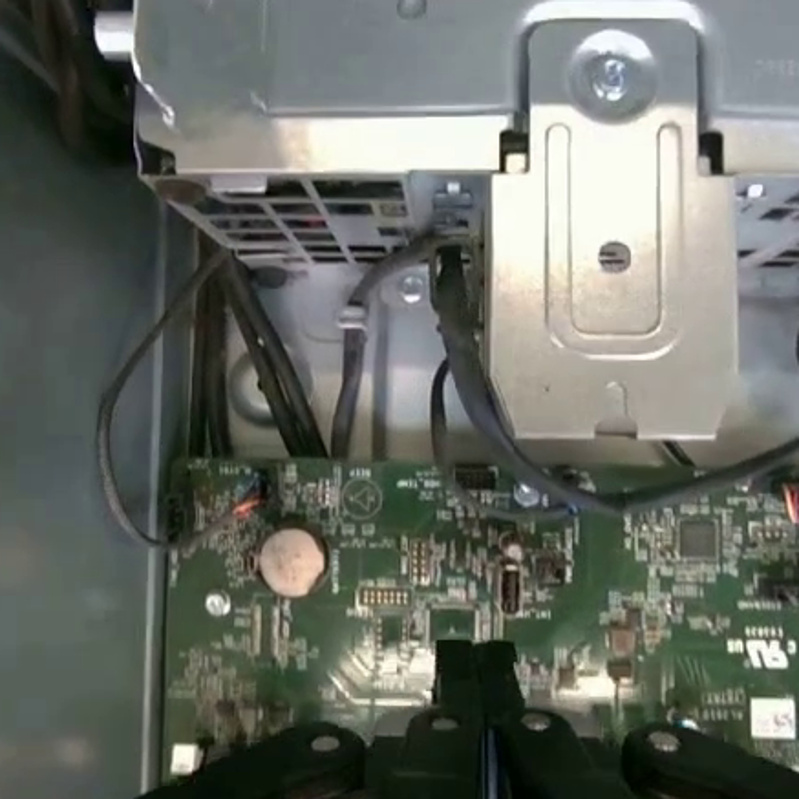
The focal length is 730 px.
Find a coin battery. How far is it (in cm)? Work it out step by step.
Pixel: (293, 562)
Opposite edges: (267, 585), (316, 536)
Apparent size = √((316 - 267)² + (585 - 536)²) = 69 px
Real size ≈ 2.1 cm
Depth = focal length · real size / apparent size = 730 · 2.1 / 69 = 22.2 cm
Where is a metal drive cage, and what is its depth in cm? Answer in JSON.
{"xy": [609, 213], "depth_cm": 14.2}
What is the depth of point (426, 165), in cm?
14.7
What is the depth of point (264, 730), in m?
0.219
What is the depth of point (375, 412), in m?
0.239
